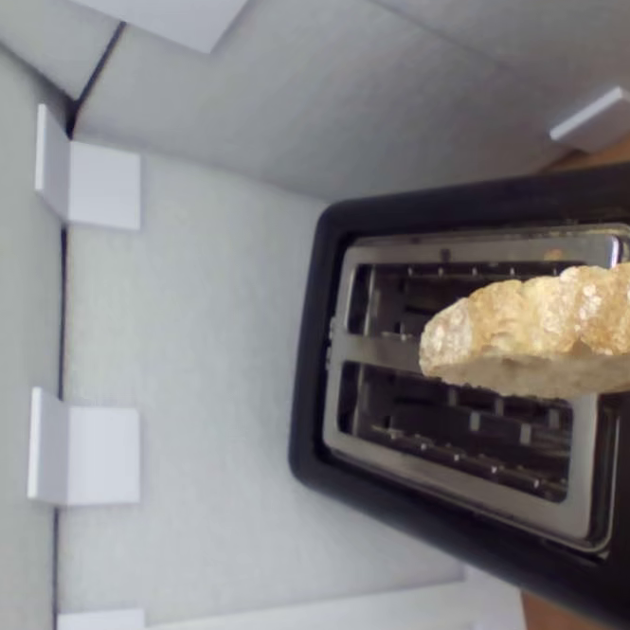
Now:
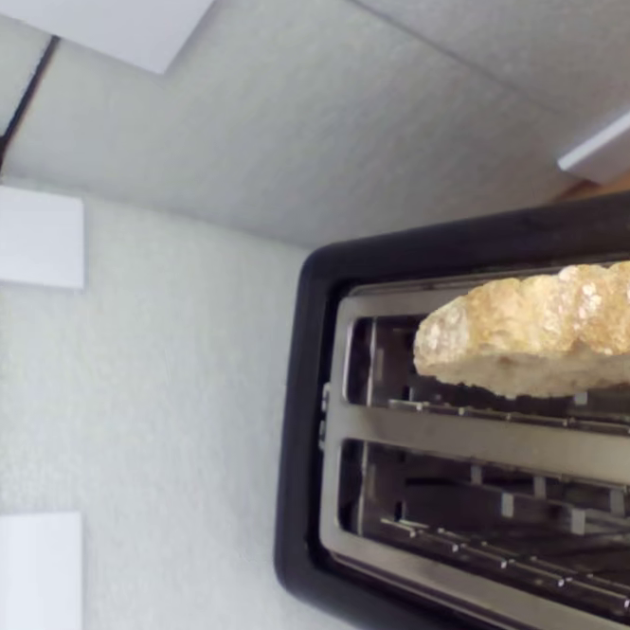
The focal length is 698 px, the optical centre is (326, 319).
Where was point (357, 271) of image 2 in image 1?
[363, 225]
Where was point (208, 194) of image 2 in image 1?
[245, 152]
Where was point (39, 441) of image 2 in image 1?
[105, 351]
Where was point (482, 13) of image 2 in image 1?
[476, 8]
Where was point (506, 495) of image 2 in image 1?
[474, 414]
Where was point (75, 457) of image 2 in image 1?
[133, 365]
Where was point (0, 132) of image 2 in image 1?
[75, 96]
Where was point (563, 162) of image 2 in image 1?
[553, 133]
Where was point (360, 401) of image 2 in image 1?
[358, 331]
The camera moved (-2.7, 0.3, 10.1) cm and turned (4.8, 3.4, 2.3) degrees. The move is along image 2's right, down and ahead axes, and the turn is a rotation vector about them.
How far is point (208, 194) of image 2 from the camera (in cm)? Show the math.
Same point in image 1: (245, 152)
Lens distortion: small
Corrected for the turn = (245, 152) rotated by (-4.8, -3.4, -2.3) degrees = (199, 216)
Parallax in y = 216 - 194 = 22 px
Pixels from centre = 216 - 319 = -103 px
Depth = (focal length × move down - pixels from centre × move ahead) / parallax = (698 × 0.3 - (-103) × 10.1) / 22 = (209.4 - (-1040.3)) / 22 = 1249.7 / 22 = 56.8 cm
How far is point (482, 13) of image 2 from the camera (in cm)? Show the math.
Same point in image 1: (476, 8)
Lens distortion: small
Corrected for the turn = (476, 8) rotated by (-4.8, -3.4, -2.3) degrees = (418, 74)
Parallax in x = 418 - 482 = -64 px
Pixels from centre = 418 - 326 = 92 px
Depth = (focal length × move right - pixels from centre × move ahead) / parallax = (698 × (-2.7) - 92 × 10.1) / (-64) = (-1884.6 - 929.2) / (-64) = -2813.8 / (-64) = 44.0 cm
